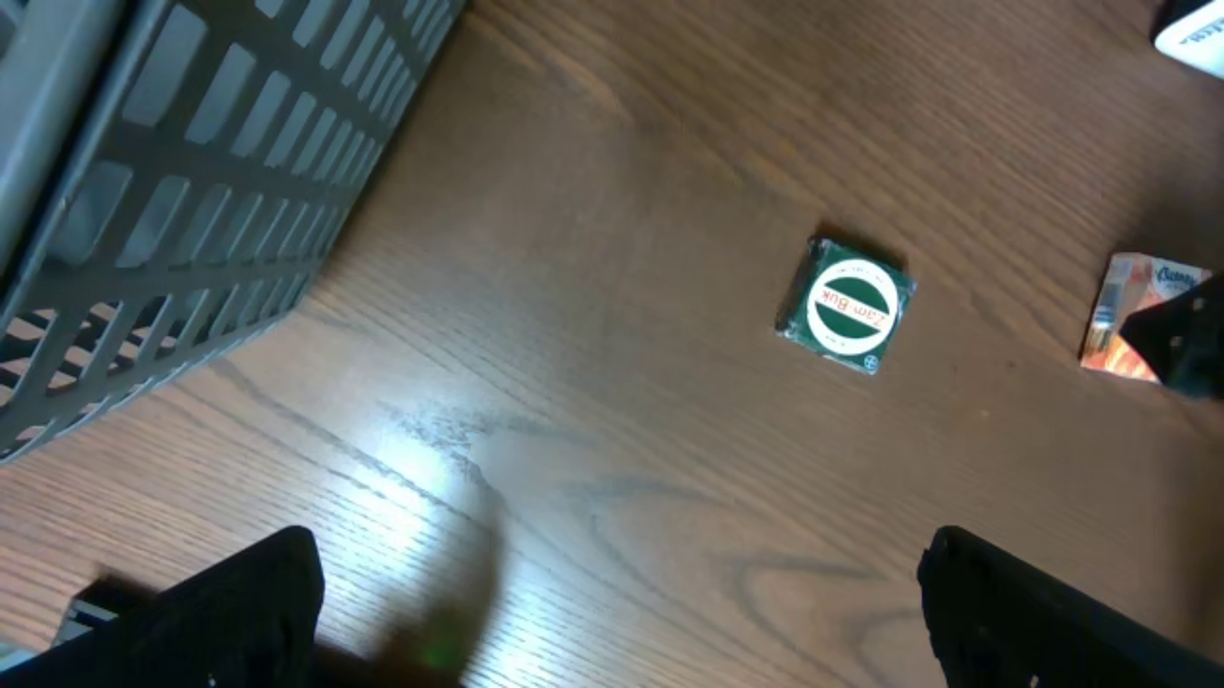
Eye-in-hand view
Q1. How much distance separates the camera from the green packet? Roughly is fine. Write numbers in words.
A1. Thirty-six centimetres.

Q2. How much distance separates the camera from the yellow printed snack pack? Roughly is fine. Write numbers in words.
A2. Thirty-nine centimetres.

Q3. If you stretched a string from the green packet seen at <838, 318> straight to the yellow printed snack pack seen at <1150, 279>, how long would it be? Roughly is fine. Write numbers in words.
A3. Twenty-one centimetres.

